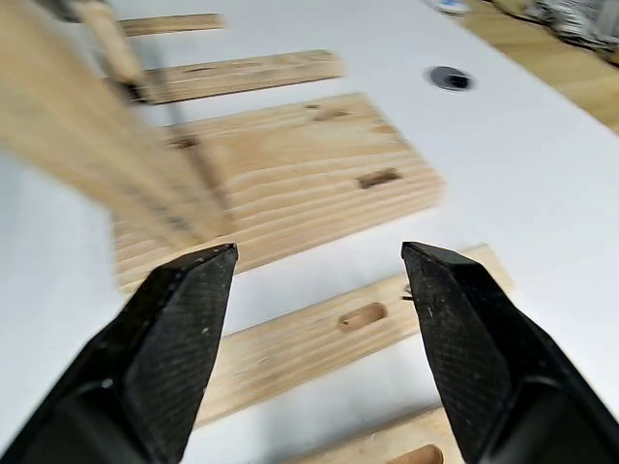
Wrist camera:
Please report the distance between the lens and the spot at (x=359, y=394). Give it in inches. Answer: 6.5
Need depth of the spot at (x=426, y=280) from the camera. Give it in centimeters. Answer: 8.4
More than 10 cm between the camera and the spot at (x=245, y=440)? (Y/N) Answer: Y
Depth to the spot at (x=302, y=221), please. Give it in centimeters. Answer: 21.6
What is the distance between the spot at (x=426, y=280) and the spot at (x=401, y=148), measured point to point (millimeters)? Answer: 208
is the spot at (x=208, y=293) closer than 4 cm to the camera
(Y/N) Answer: N
